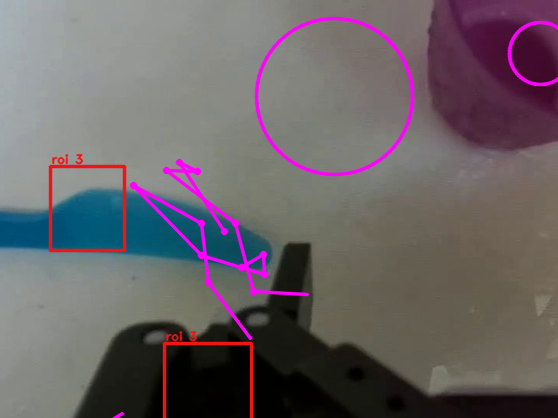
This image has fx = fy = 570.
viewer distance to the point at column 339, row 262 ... 8.2 inches.
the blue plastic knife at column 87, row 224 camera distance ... 8.4 inches.
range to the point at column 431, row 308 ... 8.0 inches.
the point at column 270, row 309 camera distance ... 4.8 inches.
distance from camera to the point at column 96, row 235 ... 8.4 inches.
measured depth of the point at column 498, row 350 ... 7.9 inches.
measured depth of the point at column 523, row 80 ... 8.2 inches.
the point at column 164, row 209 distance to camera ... 8.4 inches.
